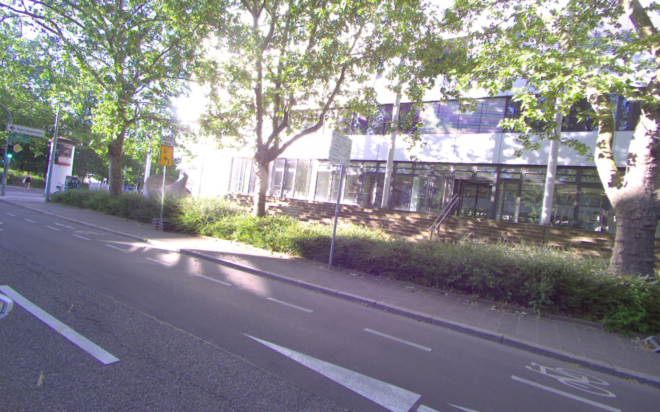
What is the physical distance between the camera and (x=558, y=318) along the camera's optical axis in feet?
21.7

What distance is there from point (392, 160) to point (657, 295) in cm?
1322

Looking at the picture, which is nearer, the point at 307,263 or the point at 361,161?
the point at 307,263

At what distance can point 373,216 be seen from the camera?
57.1 ft

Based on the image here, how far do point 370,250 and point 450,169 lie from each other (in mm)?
18139

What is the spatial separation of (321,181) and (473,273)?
64.6ft

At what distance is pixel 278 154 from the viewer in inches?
472

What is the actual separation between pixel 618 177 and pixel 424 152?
14.5 metres

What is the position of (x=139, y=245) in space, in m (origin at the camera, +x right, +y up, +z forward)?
(-5.65, -0.87, 9.98)

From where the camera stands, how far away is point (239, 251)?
10.4 metres

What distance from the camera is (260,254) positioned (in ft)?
34.1

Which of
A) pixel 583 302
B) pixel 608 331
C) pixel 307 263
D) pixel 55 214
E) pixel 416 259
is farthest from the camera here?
pixel 55 214

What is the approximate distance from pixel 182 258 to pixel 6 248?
340 cm

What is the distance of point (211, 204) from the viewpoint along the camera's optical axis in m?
13.0

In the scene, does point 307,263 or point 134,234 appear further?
point 134,234

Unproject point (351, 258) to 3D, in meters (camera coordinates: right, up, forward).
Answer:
(0.55, -1.12, 9.21)

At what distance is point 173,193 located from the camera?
1589cm

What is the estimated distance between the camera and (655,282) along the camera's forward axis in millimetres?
6320

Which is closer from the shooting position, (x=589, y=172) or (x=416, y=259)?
(x=416, y=259)

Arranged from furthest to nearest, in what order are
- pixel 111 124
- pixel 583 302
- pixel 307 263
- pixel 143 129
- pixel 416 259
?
pixel 143 129 → pixel 111 124 → pixel 307 263 → pixel 416 259 → pixel 583 302

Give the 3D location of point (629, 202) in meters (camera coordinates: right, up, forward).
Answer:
(5.92, 0.24, 6.73)

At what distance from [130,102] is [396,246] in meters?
12.4

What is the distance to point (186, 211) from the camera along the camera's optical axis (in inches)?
502
